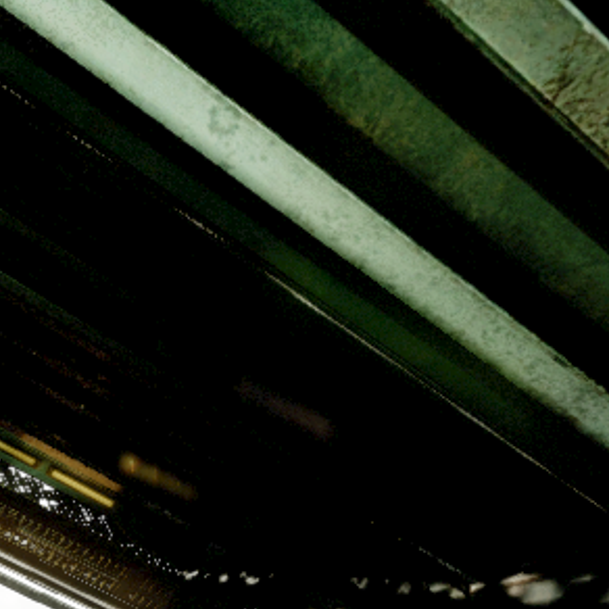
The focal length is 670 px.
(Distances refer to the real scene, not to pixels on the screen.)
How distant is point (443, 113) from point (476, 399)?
0.58 metres

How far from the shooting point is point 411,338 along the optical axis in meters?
1.27

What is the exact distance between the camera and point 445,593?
300 centimetres

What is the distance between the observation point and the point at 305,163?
107 centimetres

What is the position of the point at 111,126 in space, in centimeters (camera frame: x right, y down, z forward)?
(-31, -27, 110)

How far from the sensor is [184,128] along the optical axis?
1.07m

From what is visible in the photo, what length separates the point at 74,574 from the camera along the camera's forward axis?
561 cm

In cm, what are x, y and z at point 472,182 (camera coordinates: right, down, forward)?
(23, -16, 104)

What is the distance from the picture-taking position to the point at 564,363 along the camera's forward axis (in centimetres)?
123

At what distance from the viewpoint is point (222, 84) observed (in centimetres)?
102

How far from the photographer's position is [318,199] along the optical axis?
3.64 ft

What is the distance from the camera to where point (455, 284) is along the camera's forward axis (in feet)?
3.82

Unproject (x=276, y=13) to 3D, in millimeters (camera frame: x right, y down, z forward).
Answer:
(-44, -352, 940)
